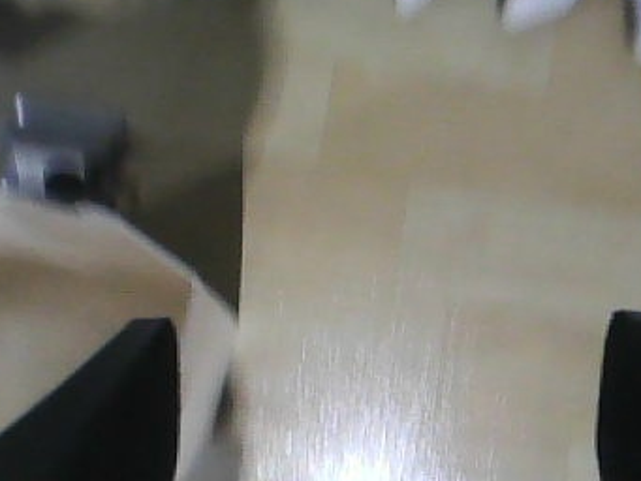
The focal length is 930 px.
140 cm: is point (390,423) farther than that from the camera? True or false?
False
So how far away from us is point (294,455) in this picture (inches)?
38.5 in
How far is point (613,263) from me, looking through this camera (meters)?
1.015 m
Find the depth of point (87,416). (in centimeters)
9.4 cm
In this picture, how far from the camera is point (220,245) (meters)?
1.019 m
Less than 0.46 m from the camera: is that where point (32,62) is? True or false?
False
